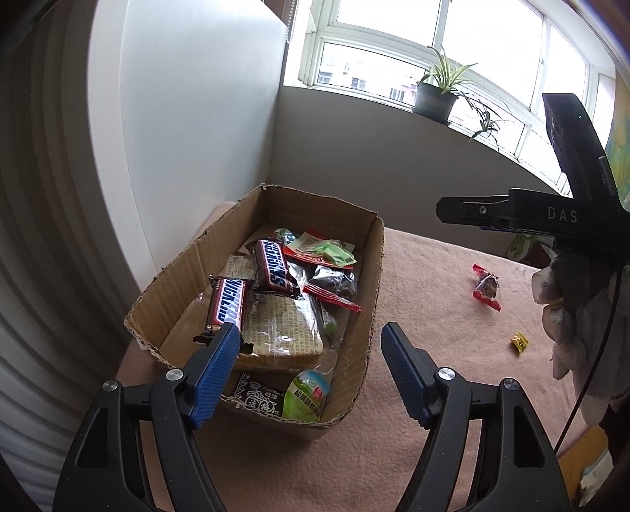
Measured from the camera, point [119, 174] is 14 centimetres away.
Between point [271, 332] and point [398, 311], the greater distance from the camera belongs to point [398, 311].
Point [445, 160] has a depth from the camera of 69 centimetres.
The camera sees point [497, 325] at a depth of 27 centimetres.
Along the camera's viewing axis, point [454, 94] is 53 centimetres out.
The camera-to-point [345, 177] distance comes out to 77 centimetres.
